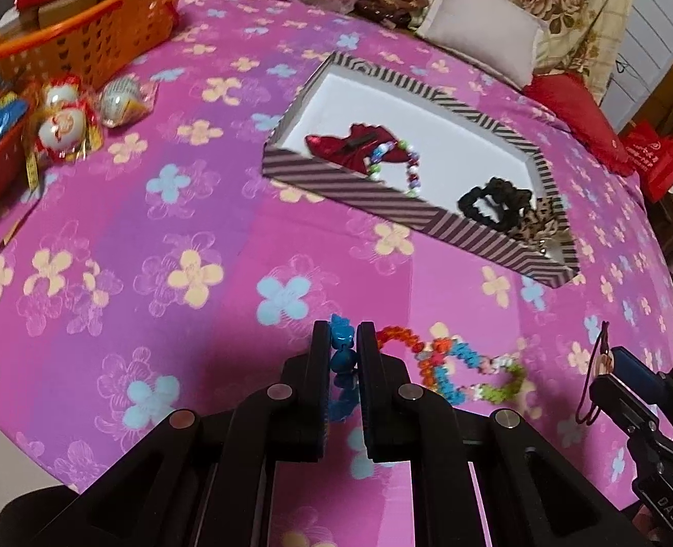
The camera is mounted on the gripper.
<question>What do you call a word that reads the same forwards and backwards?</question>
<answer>A word that reads the same in both directions is called a palindrome.</answer>
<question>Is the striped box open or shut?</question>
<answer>It's open.</answer>
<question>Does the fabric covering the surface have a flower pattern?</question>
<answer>Yes, it does.</answer>
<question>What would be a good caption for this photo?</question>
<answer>A robotic gripper holds a blue beaded bracelet over a flowery cloth, near a striped box of hair accessories.</answer>
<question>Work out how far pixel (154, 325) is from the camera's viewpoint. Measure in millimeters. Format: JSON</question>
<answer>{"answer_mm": 176}</answer>
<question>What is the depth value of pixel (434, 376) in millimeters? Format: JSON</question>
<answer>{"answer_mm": 205}</answer>
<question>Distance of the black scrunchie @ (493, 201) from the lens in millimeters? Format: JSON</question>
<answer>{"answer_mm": 323}</answer>
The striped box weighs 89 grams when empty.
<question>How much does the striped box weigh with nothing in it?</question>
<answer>The striped box weighs 89 grams when empty.</answer>
